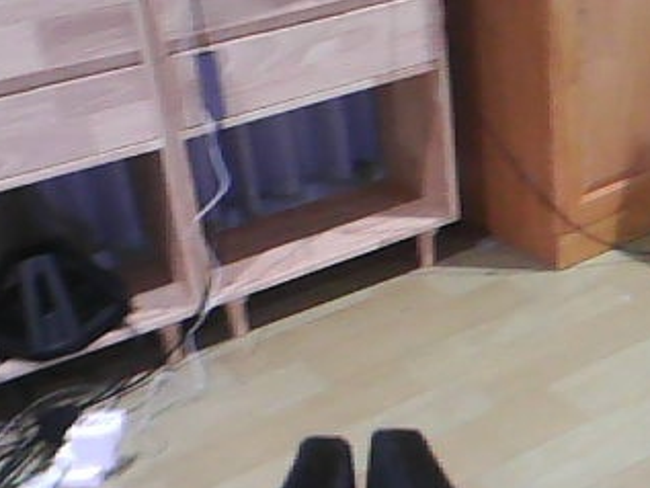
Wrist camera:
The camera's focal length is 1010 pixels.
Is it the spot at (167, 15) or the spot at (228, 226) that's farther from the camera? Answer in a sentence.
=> Comparing the spot at (167, 15) with the spot at (228, 226), the object at greater depth is the spot at (228, 226).
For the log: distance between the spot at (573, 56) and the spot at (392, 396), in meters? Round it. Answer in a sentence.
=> The spot at (573, 56) and the spot at (392, 396) are 0.7 m apart.
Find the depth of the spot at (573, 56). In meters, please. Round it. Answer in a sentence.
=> The estimated depth of the spot at (573, 56) from the camera is 2.0 m.
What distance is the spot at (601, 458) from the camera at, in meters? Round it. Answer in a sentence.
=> Looking through the camera, the spot at (601, 458) is about 1.6 m away.
